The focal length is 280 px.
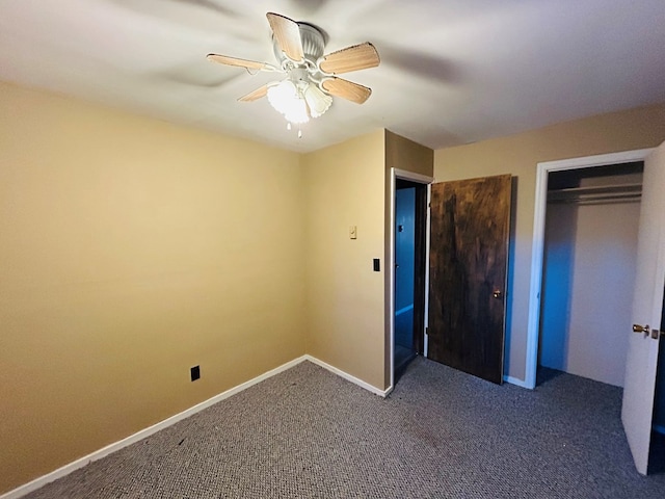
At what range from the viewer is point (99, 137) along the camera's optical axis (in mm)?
1802

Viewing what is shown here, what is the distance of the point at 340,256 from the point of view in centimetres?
274

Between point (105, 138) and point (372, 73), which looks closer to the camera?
point (372, 73)

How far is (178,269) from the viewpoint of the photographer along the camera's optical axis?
2.18m

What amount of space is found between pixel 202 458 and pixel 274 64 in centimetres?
241

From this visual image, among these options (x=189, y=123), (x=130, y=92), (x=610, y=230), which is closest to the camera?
(x=130, y=92)

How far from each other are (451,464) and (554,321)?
1.95 m

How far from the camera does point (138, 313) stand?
200 centimetres

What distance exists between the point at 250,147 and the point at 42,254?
5.38 ft

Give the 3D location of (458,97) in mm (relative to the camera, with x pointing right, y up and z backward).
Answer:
(775, 934, -1721)

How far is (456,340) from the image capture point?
288 cm

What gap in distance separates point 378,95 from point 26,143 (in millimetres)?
2031

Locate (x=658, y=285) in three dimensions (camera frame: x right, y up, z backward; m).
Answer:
(1.86, -0.20, -1.60)

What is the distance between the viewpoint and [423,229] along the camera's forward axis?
3066 mm

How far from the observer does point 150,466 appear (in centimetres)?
180

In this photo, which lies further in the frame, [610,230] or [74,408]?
[610,230]

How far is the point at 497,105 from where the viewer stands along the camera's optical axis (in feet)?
6.07

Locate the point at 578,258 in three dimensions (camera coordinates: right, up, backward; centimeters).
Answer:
(234, -8, -268)

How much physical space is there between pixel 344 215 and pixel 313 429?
178cm

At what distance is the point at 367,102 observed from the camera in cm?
180

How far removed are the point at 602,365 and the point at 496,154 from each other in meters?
2.19

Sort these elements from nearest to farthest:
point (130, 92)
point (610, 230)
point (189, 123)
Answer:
point (130, 92), point (189, 123), point (610, 230)

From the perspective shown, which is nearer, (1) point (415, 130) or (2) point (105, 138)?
(2) point (105, 138)
